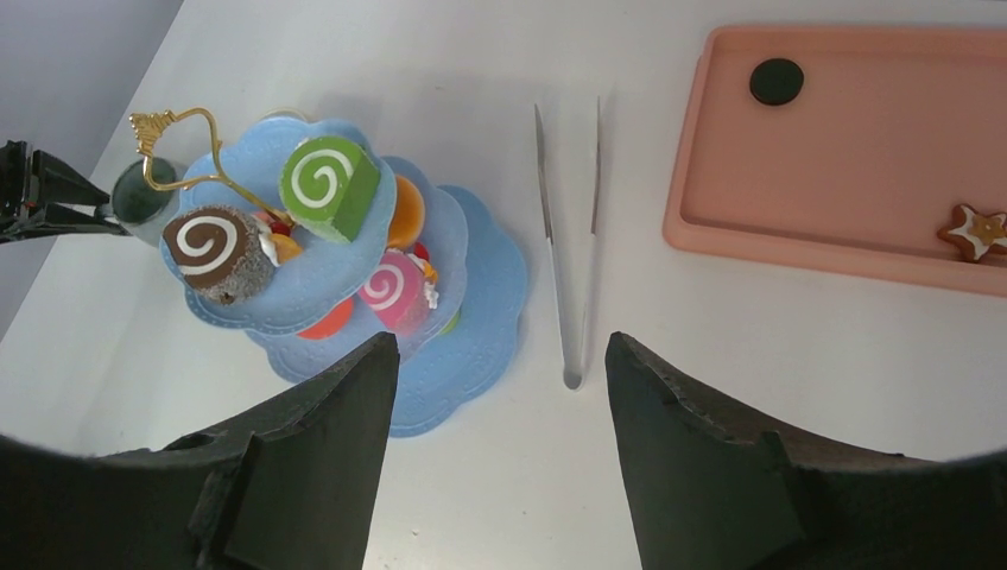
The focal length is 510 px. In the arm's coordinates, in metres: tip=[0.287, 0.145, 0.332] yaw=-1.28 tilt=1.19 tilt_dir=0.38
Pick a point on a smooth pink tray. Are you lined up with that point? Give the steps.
Smooth pink tray: at (823, 181)
Going straight down, the gripper lands at: (584, 405)
Offset right in the picture ≈ 0.223 m
Offset up in the picture ≈ 0.192 m
Picture right, in the arm's axes = (cos(yaw), sin(yaw)) = (cos(-1.28), sin(-1.28)) = (0.287, -0.958)
Picture up, in the arm's axes = (-sin(yaw), cos(yaw)) = (0.958, 0.287)
Move = offset right × picture right + offset up × picture up = 0.223 × (0.287, -0.958) + 0.192 × (0.958, 0.287) = (0.248, -0.159) m
New position = tip + move = (0.287, 0.145) + (0.248, -0.159) = (0.535, -0.014) m
Length of the move = √(0.248² + (-0.159)²) = 0.295 m
Lined up (within 0.02 m)? 0.295 ≥ 0.02, so no
